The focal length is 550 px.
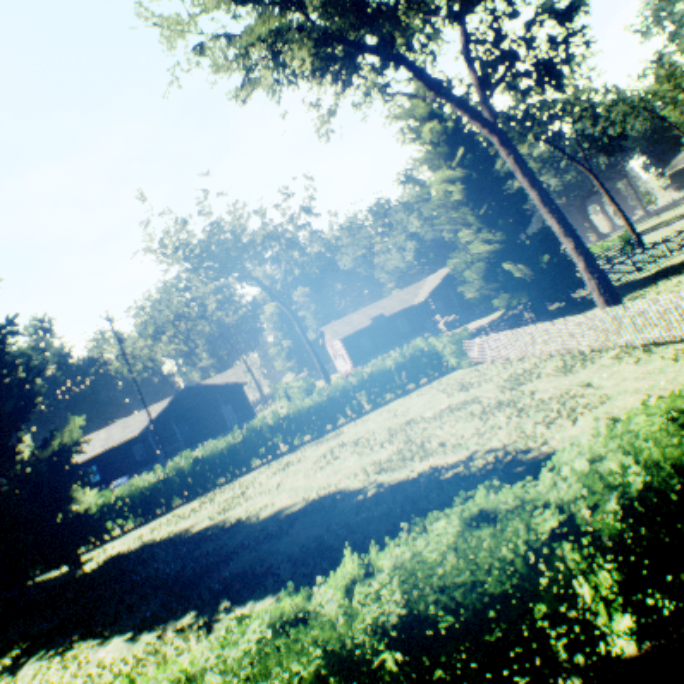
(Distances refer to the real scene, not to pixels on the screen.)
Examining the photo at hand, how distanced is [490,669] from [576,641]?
742 millimetres

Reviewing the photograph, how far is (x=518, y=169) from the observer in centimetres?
2033

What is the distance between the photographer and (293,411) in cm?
3037

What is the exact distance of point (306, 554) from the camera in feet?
41.8

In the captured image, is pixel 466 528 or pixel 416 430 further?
pixel 416 430

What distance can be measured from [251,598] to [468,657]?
7.71 meters

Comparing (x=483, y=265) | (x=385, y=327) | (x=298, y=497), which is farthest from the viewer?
(x=385, y=327)

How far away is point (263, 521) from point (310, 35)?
16.3m

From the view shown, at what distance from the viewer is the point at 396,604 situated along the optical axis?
17.0 ft

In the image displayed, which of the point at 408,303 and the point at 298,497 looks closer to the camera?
the point at 298,497

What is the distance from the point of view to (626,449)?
5754mm

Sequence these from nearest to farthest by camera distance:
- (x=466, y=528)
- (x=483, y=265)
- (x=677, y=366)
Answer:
1. (x=466, y=528)
2. (x=677, y=366)
3. (x=483, y=265)

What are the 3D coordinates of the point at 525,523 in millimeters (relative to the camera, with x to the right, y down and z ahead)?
(1578, 1567, 5420)

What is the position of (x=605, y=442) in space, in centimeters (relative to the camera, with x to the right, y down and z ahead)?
(276, 102, 653)

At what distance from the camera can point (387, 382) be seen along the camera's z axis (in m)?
31.3

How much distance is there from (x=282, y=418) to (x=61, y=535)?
500 inches

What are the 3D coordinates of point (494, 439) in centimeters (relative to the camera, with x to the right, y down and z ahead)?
(377, 237, 1519)

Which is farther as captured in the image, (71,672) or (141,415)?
(141,415)

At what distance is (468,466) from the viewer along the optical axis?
13753 mm

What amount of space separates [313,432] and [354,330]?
34.4 m

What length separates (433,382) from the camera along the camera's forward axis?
30.1 m

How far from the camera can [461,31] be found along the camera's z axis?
866 inches

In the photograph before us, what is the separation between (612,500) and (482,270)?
2870 centimetres
